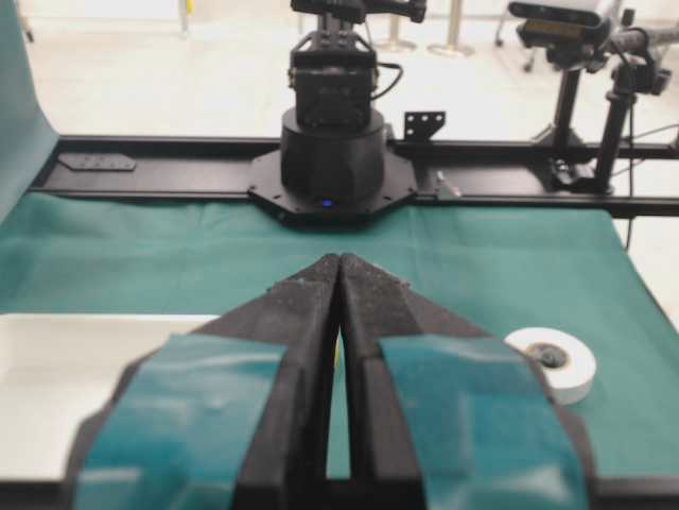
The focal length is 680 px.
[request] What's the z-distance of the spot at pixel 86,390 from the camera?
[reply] 10.6 centimetres
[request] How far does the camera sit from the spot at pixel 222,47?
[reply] 382.5 centimetres
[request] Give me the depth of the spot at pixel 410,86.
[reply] 324.9 centimetres
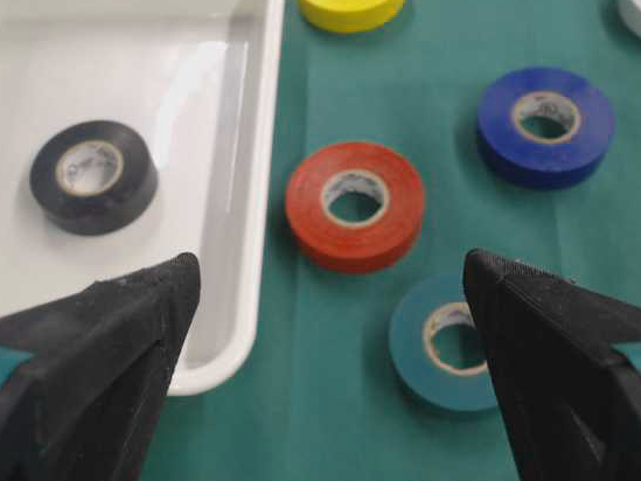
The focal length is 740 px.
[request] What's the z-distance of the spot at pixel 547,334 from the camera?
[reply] 11.2 centimetres
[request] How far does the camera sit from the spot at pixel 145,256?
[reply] 40.7 centimetres
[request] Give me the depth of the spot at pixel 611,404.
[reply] 9.0 centimetres
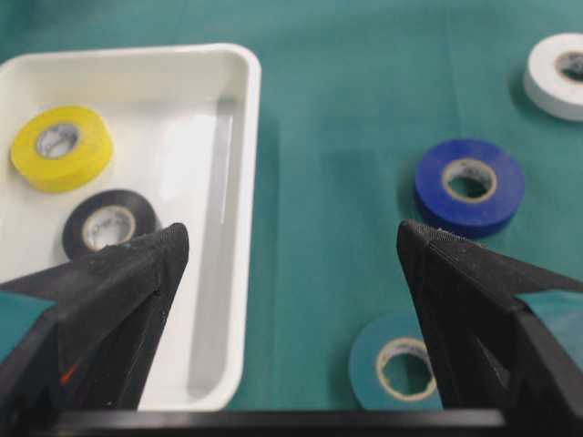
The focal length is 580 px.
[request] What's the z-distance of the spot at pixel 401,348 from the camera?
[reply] 36.1 centimetres
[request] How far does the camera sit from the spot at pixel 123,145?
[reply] 47.7 centimetres
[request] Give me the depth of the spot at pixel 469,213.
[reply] 39.9 centimetres
